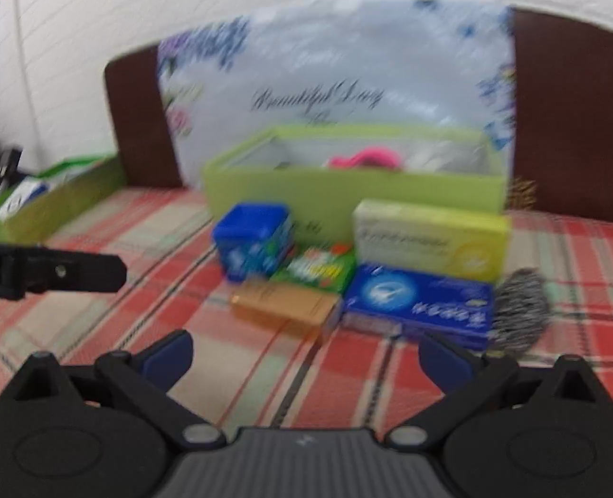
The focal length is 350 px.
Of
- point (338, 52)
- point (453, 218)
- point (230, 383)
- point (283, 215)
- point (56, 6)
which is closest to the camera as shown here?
point (230, 383)

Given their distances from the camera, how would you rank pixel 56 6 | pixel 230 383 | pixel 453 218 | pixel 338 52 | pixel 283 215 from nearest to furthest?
pixel 230 383
pixel 453 218
pixel 283 215
pixel 338 52
pixel 56 6

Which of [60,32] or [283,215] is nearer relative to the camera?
[283,215]

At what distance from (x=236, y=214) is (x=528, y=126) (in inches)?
13.40

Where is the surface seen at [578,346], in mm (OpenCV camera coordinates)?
(205, 74, 199)

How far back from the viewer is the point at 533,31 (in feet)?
0.902

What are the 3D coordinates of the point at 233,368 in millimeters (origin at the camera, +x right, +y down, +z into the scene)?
(-51, 84, 235)

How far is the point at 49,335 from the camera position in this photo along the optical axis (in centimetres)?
27.4

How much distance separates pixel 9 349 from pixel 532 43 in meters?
0.649

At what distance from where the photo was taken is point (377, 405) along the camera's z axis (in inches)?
7.74

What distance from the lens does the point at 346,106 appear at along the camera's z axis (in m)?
0.406

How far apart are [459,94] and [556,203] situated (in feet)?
0.603

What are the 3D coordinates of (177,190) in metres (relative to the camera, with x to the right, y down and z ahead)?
(-0.224, -0.102, 0.579)

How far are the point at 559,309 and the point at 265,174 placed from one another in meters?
0.283

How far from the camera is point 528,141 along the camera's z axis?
341mm

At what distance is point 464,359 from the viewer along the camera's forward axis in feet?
0.306

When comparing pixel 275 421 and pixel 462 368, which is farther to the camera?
pixel 275 421

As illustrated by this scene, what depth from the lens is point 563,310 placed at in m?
0.232

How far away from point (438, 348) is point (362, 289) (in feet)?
0.514

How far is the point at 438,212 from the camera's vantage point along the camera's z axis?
0.830 feet

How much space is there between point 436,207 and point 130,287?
0.994ft

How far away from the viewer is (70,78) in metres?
0.574
